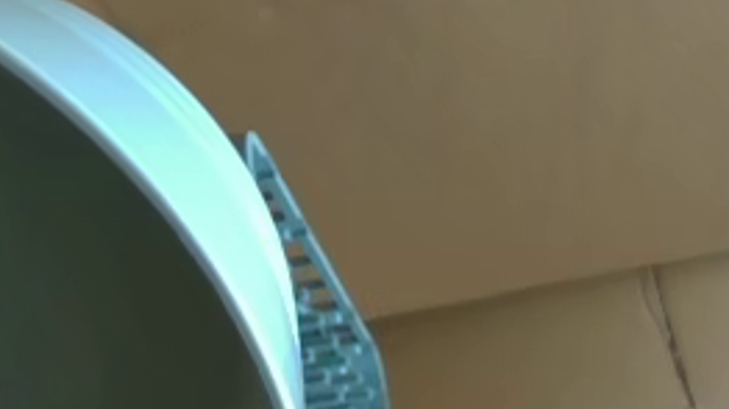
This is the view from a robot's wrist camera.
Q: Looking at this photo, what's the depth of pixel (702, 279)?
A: 124.0 centimetres
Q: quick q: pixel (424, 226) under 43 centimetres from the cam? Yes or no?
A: no
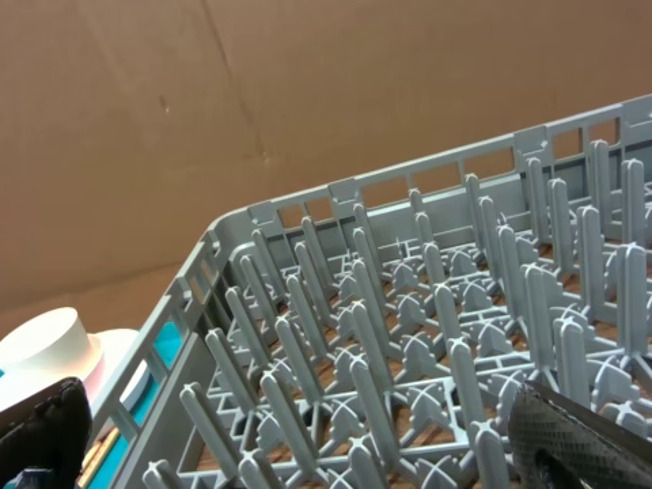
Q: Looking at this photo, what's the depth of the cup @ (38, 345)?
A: 36.4 centimetres
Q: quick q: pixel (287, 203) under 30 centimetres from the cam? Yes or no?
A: no
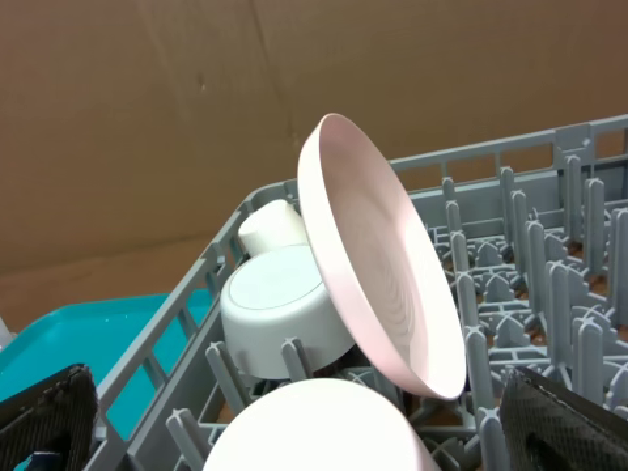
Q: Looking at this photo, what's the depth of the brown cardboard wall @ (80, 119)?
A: 64.0 centimetres
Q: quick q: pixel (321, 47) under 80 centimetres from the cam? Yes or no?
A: yes
